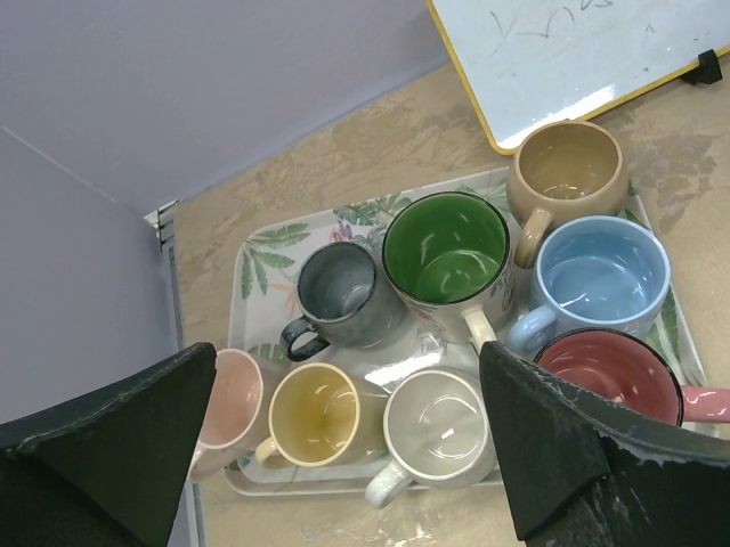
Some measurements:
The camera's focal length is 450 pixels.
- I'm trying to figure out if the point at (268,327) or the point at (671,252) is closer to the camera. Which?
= point at (671,252)
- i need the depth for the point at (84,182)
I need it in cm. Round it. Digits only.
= 60
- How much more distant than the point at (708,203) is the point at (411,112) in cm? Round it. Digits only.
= 17
